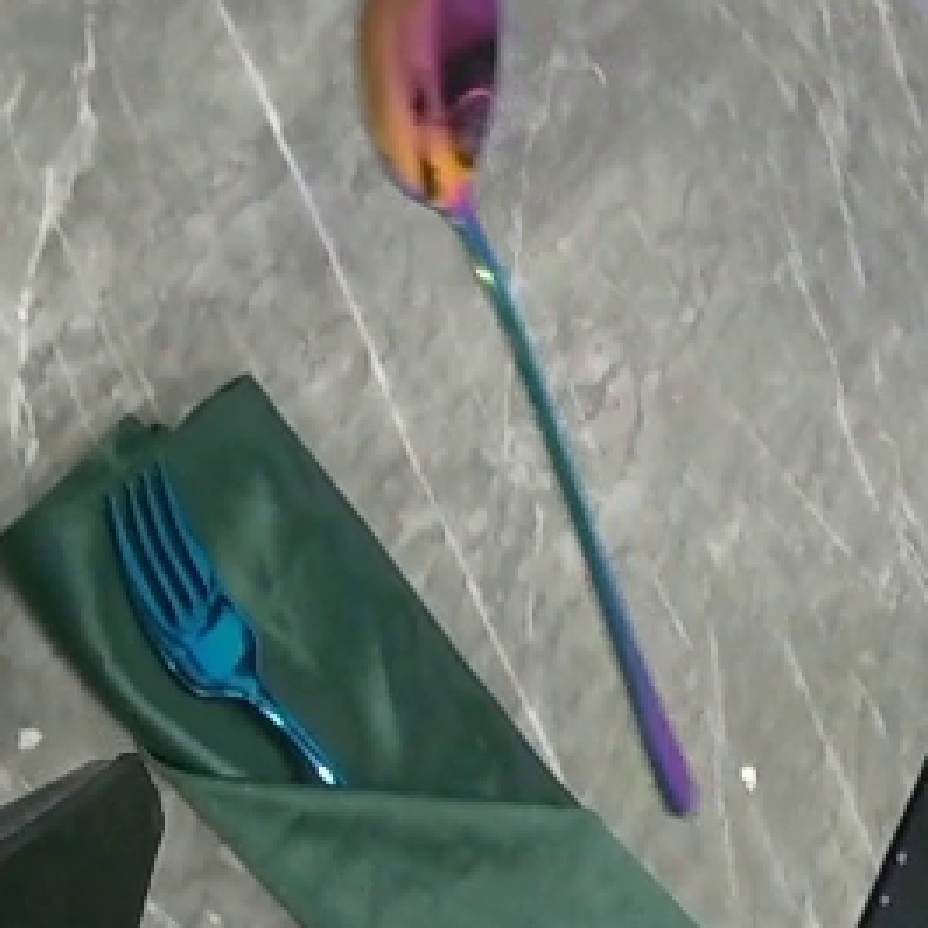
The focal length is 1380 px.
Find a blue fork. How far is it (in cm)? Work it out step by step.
Position in the image: (197, 632)
Edge pixels: (169, 670), (251, 623)
Apparent span = √((251 − 169)² + (670 − 623)²) = 95 px
Physical span ≈ 2.4 cm
Depth = focal length × physical span ÷ apparent span = 1380 × 2.4 ÷ 95 = 34.9 cm
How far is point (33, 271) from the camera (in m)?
0.34
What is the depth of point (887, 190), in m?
0.63
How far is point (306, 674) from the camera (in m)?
0.34
